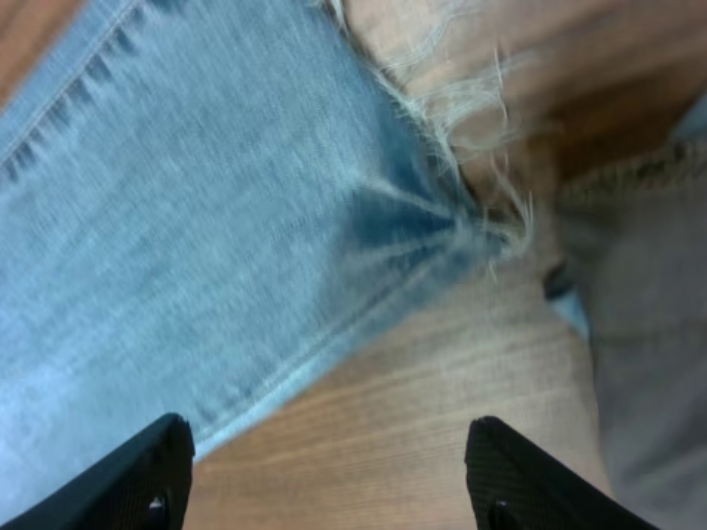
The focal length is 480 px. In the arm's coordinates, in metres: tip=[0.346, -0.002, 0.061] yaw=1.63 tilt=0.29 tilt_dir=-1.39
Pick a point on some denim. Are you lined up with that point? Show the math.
Denim: at (199, 219)
Where the gripper would land: (390, 280)
Error right in the image ≈ -0.068 m
Error up in the image ≈ 0.013 m
Image right, in the arm's axes = (cos(yaw), sin(yaw)) = (cos(1.63), sin(1.63)) = (-0.059, 0.998)
Image up, in the arm's axes = (-sin(yaw), cos(yaw)) = (-0.998, -0.059)
Move = error right · image right + error up · image up = -0.068 · (-0.059, 0.998) + 0.013 · (-0.998, -0.059) = (-0.009, -0.069) m
New position = tip + move = (0.346, -0.002) + (-0.009, -0.069) = (0.337, -0.071) m
Length of the move = √((-0.009)² + (-0.069)²) = 0.070 m
Lined up (within 0.02 m)? 0.070 ≥ 0.02, so no
